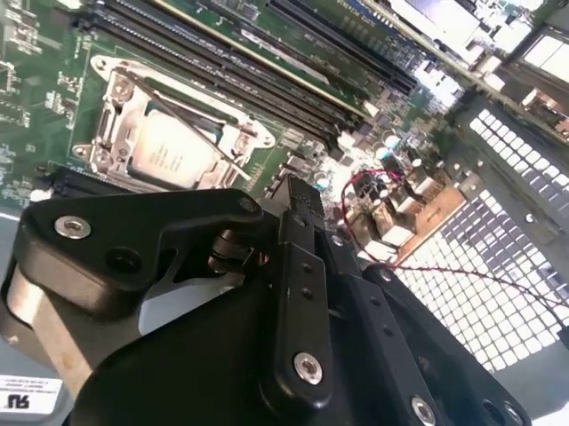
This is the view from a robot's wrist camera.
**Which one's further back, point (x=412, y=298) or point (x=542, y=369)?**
Point (x=542, y=369)

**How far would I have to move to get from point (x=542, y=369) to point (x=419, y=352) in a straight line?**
98 mm

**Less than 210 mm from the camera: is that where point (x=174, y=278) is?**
Yes

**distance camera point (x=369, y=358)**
72 mm

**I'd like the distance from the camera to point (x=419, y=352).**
93 mm

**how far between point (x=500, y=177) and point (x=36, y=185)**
259 mm

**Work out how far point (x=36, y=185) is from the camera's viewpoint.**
199 mm

